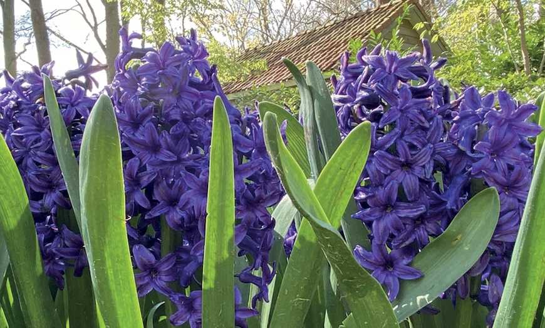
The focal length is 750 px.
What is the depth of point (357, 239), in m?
0.610
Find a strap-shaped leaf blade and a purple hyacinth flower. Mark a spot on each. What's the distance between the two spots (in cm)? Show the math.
Strap-shaped leaf blade: pixel (62, 147), depth ≈ 57.3 cm
Purple hyacinth flower: pixel (388, 211), depth ≈ 57.6 cm
Difference across the image ≈ 25.5 cm
Depth difference = 57.6 − 57.3 = 0.3 cm
Total distance = √(difference across the image² + depth difference²) = √(25.5² + 0.3²) = 25.5 cm
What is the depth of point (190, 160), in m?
0.581
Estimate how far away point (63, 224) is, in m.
0.629
